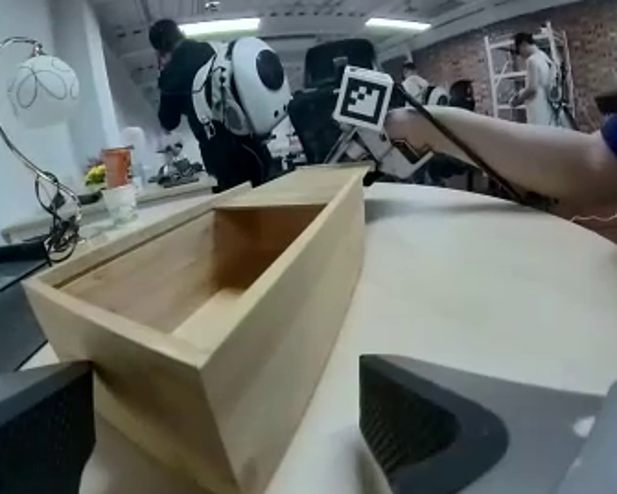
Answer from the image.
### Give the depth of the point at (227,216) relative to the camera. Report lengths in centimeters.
23.5 centimeters.

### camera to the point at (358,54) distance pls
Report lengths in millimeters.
1069 millimeters.

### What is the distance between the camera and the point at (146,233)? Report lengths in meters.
0.159 meters.

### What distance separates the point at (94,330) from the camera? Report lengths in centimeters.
6.7 centimeters.

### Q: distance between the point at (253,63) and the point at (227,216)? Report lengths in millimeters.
1124 millimeters.

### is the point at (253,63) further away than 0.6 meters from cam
Yes.

